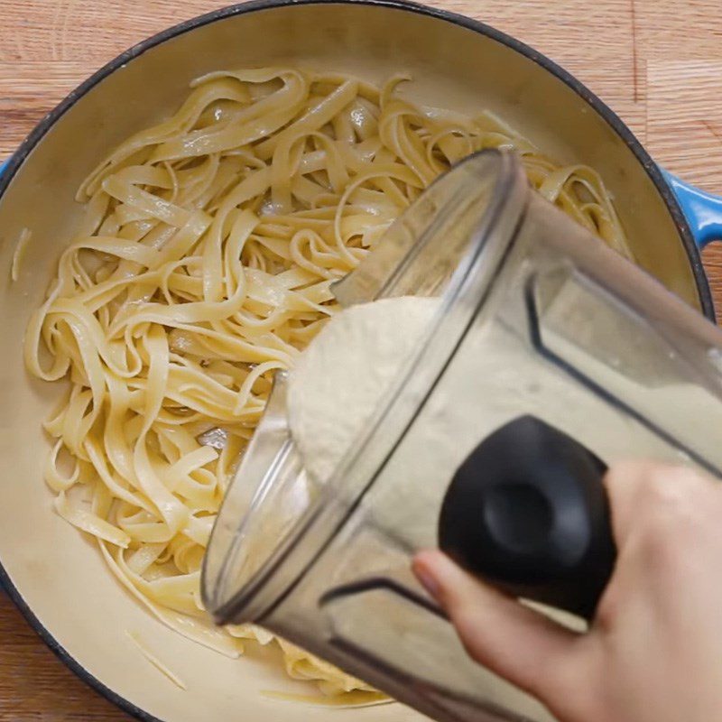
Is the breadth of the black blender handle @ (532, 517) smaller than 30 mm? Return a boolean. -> false
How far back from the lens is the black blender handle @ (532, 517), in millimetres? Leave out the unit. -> 385
